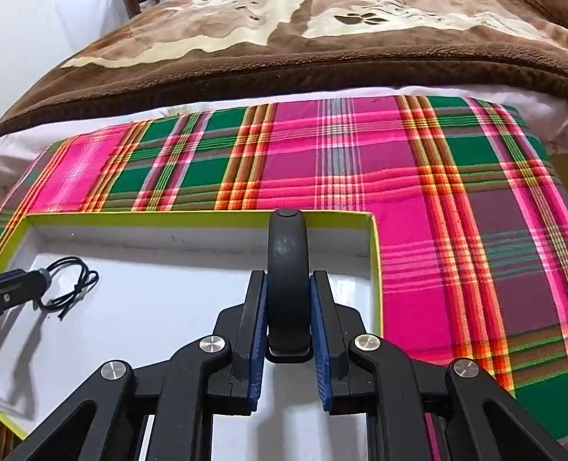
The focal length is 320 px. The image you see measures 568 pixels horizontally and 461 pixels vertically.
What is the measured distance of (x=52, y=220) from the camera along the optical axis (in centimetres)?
20.9

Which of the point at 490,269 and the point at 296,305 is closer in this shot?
the point at 296,305

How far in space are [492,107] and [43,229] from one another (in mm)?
407

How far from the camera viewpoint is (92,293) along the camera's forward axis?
0.189m

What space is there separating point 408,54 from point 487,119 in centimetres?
18.5

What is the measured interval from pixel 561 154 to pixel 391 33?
0.371m

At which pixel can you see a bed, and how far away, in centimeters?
[340, 22], 63.2 centimeters

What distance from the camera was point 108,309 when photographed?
7.07 inches

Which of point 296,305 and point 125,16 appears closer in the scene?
point 296,305

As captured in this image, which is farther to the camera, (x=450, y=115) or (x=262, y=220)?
(x=450, y=115)

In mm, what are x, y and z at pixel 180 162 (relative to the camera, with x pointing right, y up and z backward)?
(-89, 57, -264)

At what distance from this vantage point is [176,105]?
0.436 metres

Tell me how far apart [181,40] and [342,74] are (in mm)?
548

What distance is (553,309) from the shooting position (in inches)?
4.93

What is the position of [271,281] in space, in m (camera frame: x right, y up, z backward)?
(-0.005, -0.019, -0.116)

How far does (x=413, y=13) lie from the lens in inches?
25.26

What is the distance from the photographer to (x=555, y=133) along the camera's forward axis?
12.93 inches

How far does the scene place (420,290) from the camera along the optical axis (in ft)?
0.509

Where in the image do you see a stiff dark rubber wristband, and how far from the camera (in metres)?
(286, 262), 0.121 metres
